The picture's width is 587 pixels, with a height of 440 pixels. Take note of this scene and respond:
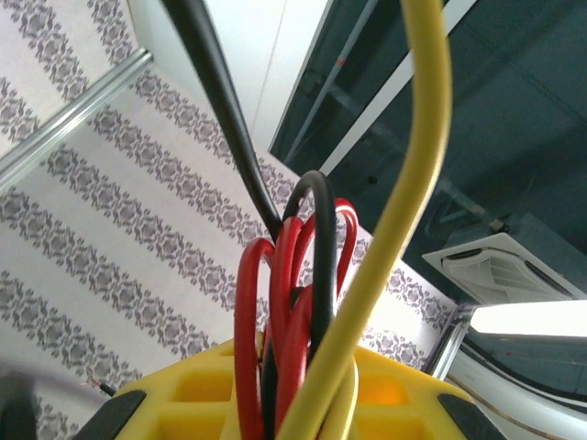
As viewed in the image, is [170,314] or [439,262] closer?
[170,314]

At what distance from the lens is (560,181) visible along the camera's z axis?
2.38 m

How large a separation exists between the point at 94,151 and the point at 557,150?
102.27 inches

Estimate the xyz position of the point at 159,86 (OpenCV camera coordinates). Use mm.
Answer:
(-313, -333, 875)

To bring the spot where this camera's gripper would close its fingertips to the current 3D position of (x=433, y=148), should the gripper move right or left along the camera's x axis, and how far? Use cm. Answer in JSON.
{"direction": "right", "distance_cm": 1.9}

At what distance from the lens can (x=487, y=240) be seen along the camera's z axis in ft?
8.24

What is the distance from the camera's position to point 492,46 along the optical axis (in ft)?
6.67

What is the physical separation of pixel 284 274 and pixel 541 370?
4628 mm

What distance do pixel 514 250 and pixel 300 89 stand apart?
1.86 meters

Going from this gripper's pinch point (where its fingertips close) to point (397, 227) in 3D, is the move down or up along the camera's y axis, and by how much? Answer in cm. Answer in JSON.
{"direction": "up", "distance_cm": 3.4}

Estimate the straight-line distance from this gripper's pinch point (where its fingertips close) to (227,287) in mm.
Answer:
728

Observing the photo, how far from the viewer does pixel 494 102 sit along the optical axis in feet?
7.41

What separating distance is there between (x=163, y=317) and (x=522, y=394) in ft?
14.75

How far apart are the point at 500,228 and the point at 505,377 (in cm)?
223.7

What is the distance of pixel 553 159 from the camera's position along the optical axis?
2302 mm

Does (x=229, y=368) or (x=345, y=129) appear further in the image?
(x=345, y=129)

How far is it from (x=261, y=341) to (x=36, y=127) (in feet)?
2.87

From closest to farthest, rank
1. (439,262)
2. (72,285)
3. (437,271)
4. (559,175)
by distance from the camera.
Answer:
1. (72,285)
2. (559,175)
3. (439,262)
4. (437,271)

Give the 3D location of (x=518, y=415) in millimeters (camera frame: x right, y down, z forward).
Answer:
(2722, 2268, 4197)

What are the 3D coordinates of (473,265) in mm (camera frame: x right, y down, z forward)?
(1443, 328, 2777)

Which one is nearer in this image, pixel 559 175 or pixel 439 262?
pixel 559 175

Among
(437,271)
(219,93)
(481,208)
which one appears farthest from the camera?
(437,271)

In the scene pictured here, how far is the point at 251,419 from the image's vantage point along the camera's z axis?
0.06 m

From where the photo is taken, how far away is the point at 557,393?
3619 mm

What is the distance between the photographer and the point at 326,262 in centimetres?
7.0

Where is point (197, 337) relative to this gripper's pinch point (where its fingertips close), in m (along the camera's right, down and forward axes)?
(-0.191, 0.209, 0.669)

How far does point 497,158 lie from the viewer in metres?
2.52
